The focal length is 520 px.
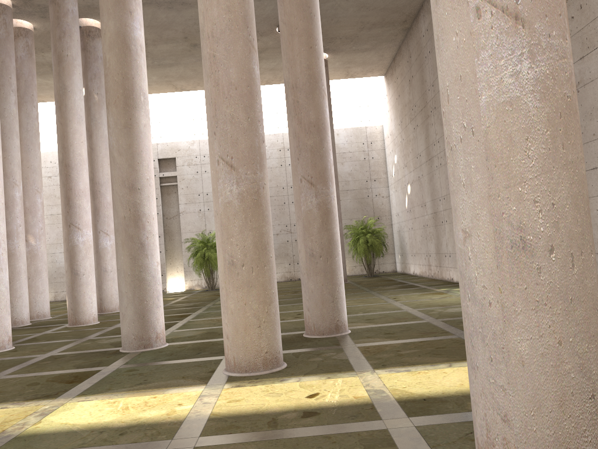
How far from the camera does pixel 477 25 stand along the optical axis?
119 inches

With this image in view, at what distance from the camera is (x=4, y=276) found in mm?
11154

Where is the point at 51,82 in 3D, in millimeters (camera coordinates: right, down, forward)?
(-11698, -6683, 24438)

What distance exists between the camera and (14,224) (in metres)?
16.2

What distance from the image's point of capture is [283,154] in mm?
28805

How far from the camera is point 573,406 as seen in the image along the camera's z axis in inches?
111

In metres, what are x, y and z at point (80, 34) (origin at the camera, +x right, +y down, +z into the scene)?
(-7.87, -6.84, 18.68)

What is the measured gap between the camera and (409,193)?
79.6 ft

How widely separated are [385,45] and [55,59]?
1420 cm

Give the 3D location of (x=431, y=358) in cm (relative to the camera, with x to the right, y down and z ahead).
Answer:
(175, 177, 683)

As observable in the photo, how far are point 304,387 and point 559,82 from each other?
4252 mm

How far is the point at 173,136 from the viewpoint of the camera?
28.7m

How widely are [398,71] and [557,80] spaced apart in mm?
22539

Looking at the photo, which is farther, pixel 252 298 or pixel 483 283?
pixel 252 298

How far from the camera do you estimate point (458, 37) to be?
3.13 metres

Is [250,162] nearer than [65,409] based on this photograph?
No

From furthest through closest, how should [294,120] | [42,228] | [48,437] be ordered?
[42,228] > [294,120] > [48,437]

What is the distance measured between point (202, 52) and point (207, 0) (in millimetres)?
699

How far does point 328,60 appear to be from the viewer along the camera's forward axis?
80.8ft

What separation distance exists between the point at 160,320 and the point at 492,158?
7.99m

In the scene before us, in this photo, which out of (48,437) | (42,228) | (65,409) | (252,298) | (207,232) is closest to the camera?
(48,437)

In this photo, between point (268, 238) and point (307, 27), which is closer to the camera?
point (268, 238)

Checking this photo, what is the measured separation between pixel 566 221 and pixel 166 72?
2397cm
